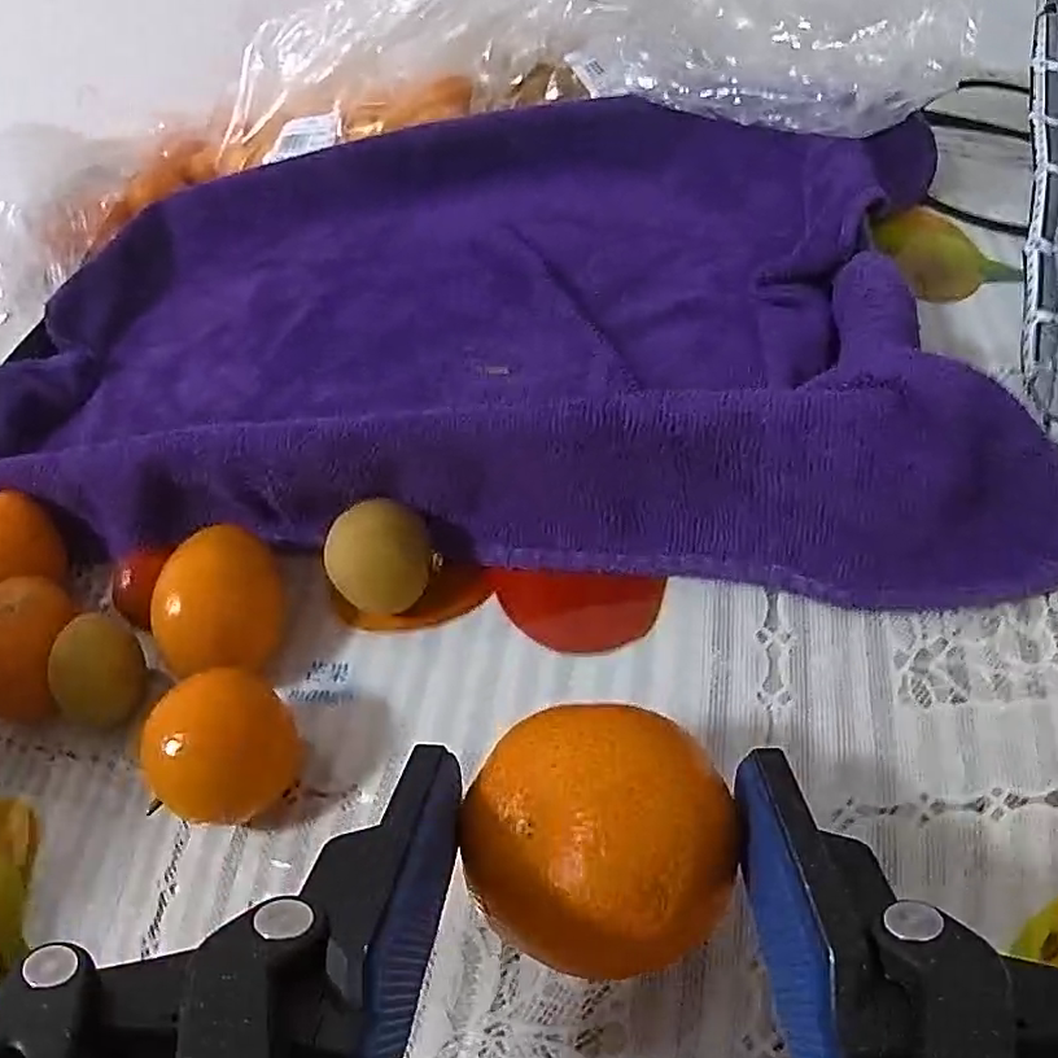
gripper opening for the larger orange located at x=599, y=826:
1.5 inches
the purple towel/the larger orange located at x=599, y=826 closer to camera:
the larger orange
